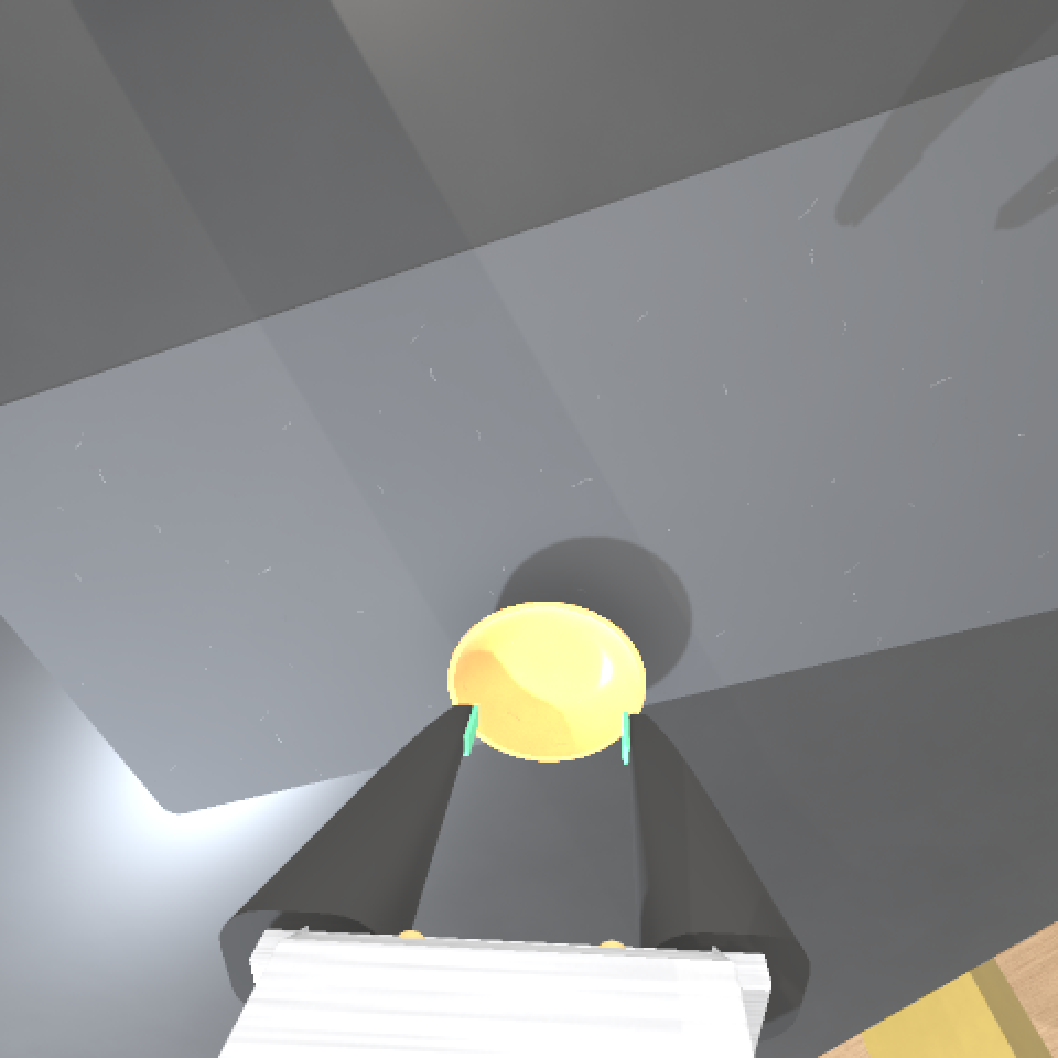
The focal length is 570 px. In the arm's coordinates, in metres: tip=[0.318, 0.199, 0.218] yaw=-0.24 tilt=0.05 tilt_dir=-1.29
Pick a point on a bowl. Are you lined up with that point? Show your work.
Bowl: pixel (547, 679)
Going straight down, the gripper lands at: (566, 547)
Offset right in the picture ≈ -0.008 m
Offset up in the picture ≈ -0.080 m
Picture right, in the arm's axes = (cos(yaw), sin(yaw)) = (cos(-0.24), sin(-0.24)) = (0.971, -0.238)
Picture up, in the arm's axes = (-sin(yaw), cos(yaw)) = (0.238, 0.971)
Move = offset right × picture right + offset up × picture up = -0.008 × (0.971, -0.238) + (-0.080) × (0.238, 0.971) = (-0.027, -0.076) m
New position = tip + move = (0.318, 0.199) + (-0.027, -0.076) = (0.291, 0.123) m
Distance to move = √((-0.027)² + (-0.076)²) = 0.081 m
Lined up (within 0.02 m)? 0.081 ≥ 0.02, so no
